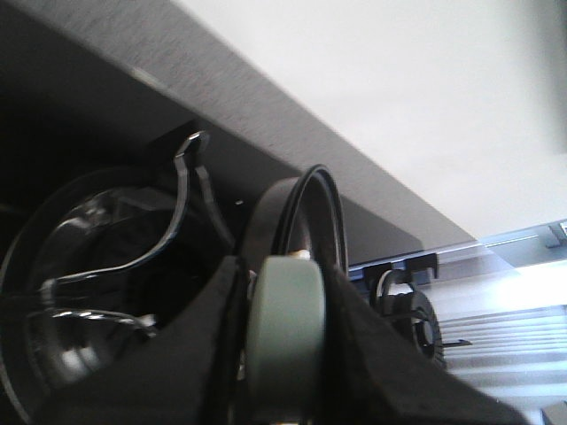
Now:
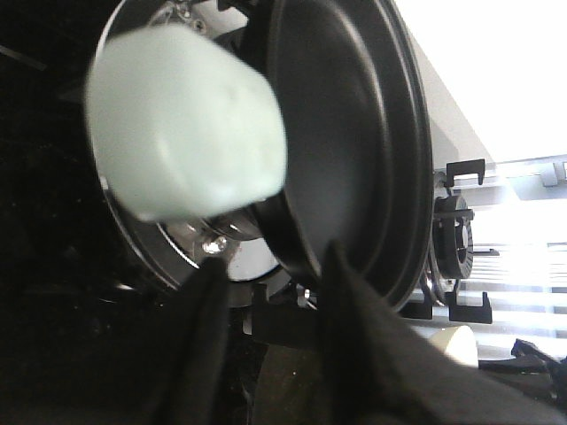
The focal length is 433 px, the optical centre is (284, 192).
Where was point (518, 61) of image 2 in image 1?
[458, 156]
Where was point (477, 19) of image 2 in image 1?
[406, 130]
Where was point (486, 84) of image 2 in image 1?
[437, 176]
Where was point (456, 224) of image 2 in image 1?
[416, 321]
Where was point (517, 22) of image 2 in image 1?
[444, 128]
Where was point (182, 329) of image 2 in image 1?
on the gripper
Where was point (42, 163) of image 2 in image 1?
out of view
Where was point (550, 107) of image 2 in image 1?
[505, 188]
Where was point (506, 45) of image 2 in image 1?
[441, 146]
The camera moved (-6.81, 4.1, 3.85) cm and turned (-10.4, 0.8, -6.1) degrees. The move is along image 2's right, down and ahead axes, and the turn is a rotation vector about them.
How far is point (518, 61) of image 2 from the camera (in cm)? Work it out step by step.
In image 1: (458, 156)
Lens distortion: small
With the camera's turn undone = (458, 156) rotated by (10.4, -0.8, 6.1) degrees = (463, 94)
Parallax in x = 463 - 518 = -55 px
Pixels from centre = 463 - 284 = 179 px
Depth = (focal length · move right - pixels from centre · move ahead) / parallax = (433 · (-6.81) - 179 · 3.85) / (-55) = (-2948.73 - 689.15) / (-55) = -3637.88 / (-55) = 66.1 cm
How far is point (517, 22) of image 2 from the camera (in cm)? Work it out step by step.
In image 1: (444, 128)
Lens distortion: small
With the camera's turn undone = (444, 128) rotated by (10.4, -0.8, 6.1) degrees = (454, 63)
Parallax in x = 454 - 517 = -63 px
Pixels from centre = 454 - 284 = 170 px
Depth = (focal length · move right - pixels from centre · move ahead) / parallax = (433 · (-6.81) - 170 · 3.85) / (-63) = (-2948.73 - 654.5) / (-63) = -3603.23 / (-63) = 57.2 cm
